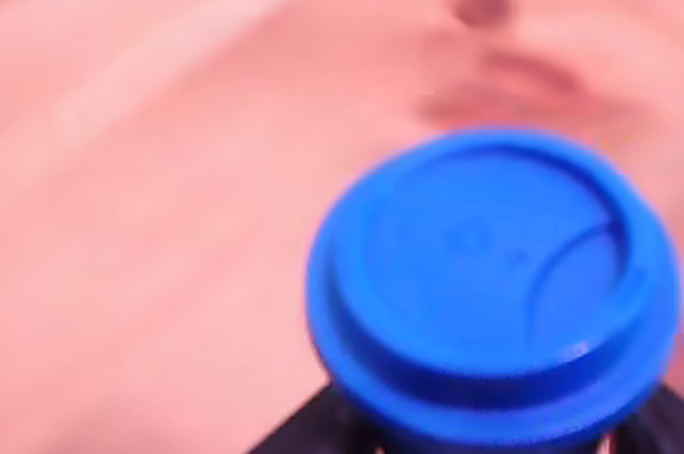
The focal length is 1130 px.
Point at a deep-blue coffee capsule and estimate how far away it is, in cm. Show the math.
Location: (495, 315)
Opposite edges: (362, 411), (663, 225)
Span in the image = √((663 - 362)² + (411 - 225)²) = 354 px
Real span ≈ 3.2 cm
Depth = focal length × real span / span in the image = 1130 × 3.2 / 354 = 10.2 cm
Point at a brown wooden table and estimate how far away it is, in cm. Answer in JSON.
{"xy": [138, 158], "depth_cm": 23.1}
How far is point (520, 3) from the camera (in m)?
0.27
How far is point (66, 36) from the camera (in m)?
0.25
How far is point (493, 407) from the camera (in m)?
0.10
